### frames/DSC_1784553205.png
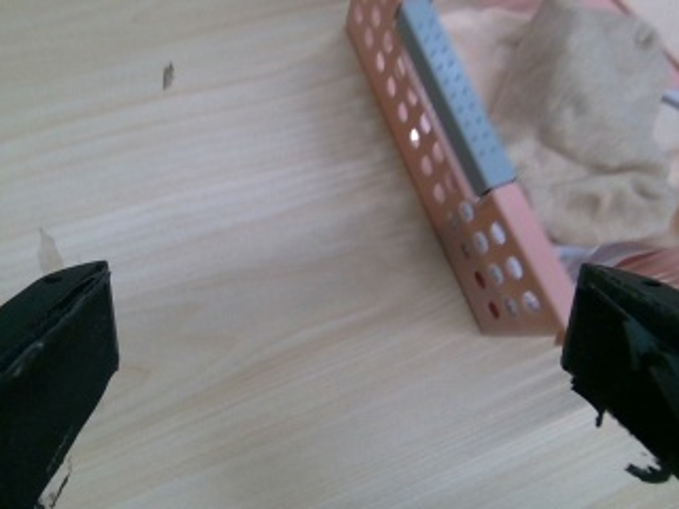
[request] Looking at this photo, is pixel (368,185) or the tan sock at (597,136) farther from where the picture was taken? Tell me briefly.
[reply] Looks like pixel (368,185).
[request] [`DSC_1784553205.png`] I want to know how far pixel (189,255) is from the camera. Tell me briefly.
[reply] 0.225m.
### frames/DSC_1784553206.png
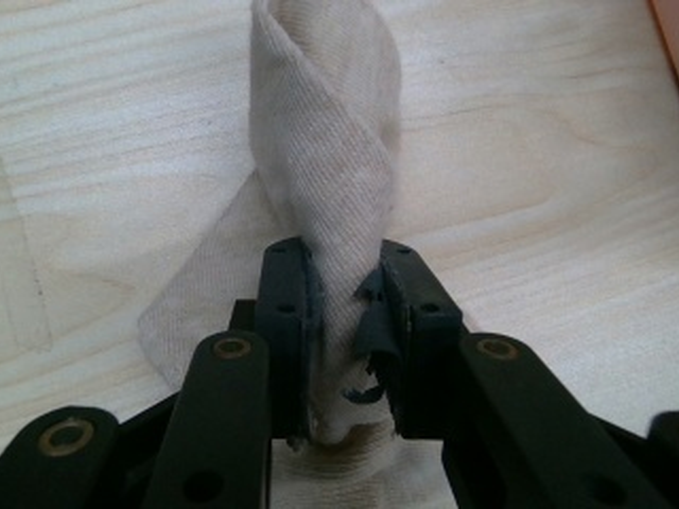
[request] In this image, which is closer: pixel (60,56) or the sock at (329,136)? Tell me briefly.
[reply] The sock at (329,136) is closest.
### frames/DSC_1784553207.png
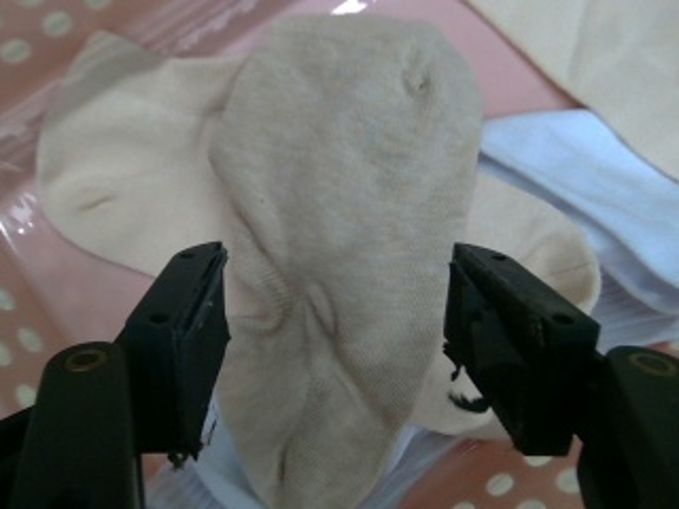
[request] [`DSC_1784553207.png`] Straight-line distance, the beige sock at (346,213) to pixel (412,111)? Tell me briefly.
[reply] That's roughly 0.035m.
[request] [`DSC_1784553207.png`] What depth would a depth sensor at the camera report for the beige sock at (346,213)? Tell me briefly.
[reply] Approximately 0.132m.
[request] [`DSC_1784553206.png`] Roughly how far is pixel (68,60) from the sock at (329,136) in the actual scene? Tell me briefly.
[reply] About 0.087m, straight-line.
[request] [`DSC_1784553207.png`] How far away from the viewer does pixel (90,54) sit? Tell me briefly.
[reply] Close to 0.142m.
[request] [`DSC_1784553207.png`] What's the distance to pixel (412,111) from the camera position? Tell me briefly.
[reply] It's 0.135m away.
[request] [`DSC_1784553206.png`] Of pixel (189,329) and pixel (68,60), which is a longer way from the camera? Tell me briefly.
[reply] Pixel (68,60), by depth.
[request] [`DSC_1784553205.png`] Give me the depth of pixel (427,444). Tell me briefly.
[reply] Somewhere near 0.229m.
